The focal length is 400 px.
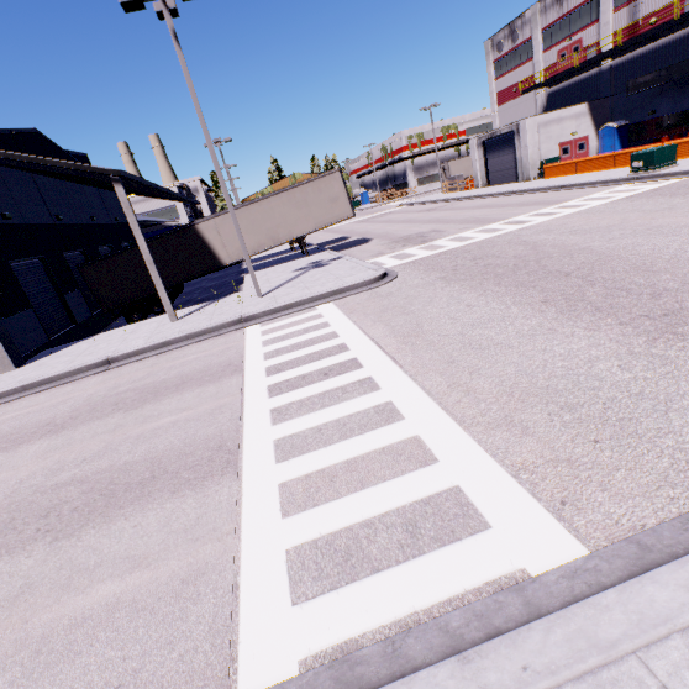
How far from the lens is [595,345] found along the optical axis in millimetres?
6158

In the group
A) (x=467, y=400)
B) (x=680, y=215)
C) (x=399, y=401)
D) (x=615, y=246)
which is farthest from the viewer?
(x=680, y=215)

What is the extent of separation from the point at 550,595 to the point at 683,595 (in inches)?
30.3

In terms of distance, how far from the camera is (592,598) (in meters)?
2.58

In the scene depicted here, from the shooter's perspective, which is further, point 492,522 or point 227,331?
point 227,331

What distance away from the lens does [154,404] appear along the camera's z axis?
8.31 m

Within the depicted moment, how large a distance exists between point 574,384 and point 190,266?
21.1 metres

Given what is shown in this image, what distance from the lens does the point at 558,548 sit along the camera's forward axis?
3250 mm

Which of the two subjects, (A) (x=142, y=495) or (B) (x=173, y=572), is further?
(A) (x=142, y=495)

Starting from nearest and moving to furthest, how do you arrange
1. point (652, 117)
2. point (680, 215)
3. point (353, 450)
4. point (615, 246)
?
point (353, 450), point (615, 246), point (680, 215), point (652, 117)

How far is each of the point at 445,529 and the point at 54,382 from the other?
498 inches

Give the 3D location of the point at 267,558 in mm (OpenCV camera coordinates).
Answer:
(-757, 2095, 3852)

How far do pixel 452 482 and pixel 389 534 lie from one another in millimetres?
904

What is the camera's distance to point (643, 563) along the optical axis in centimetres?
292

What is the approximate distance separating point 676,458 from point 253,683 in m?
4.15

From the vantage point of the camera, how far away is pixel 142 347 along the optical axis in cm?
1227

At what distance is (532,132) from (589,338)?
3376 cm

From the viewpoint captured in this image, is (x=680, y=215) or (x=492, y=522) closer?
(x=492, y=522)

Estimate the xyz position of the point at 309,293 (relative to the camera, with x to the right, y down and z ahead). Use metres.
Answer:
(-1.23, -1.79, 13.74)

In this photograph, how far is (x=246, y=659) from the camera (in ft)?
9.86

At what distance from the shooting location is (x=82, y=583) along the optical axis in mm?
4112

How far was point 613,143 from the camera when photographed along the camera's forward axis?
33.0 meters

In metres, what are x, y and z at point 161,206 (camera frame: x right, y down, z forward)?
(-26.40, -19.81, 56.31)
